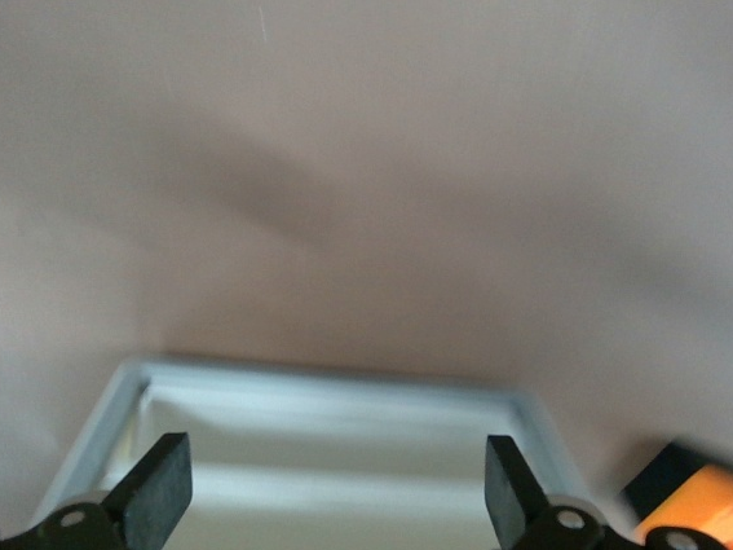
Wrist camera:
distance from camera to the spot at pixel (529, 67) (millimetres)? 261 millimetres
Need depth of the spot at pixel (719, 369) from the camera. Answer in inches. 14.3 inches
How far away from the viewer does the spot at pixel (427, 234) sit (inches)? 12.1 inches
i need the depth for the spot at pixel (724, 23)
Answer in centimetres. 25.2 centimetres
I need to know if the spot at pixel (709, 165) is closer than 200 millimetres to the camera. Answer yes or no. no
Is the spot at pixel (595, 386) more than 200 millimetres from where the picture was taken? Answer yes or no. yes
